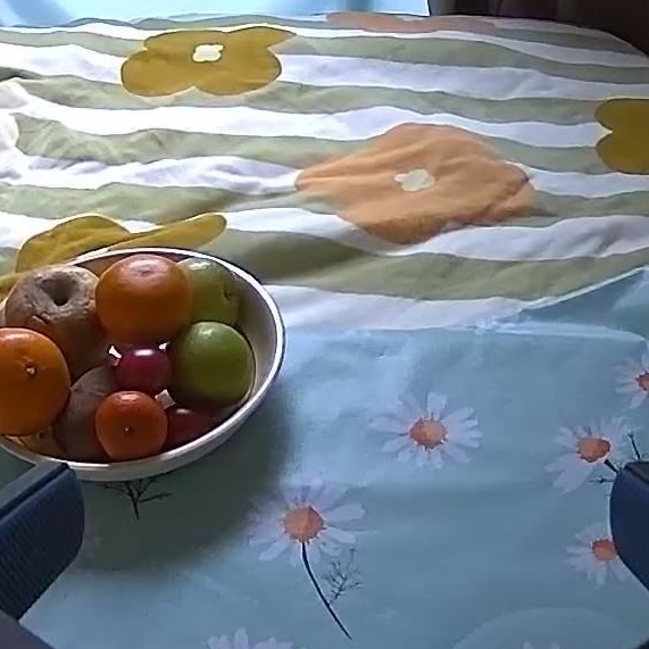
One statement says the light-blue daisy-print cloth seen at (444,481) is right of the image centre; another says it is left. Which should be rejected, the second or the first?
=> the second
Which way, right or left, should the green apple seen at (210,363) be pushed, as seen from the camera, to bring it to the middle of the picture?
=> right
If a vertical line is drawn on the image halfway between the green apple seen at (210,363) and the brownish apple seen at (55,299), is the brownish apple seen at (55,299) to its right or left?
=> left
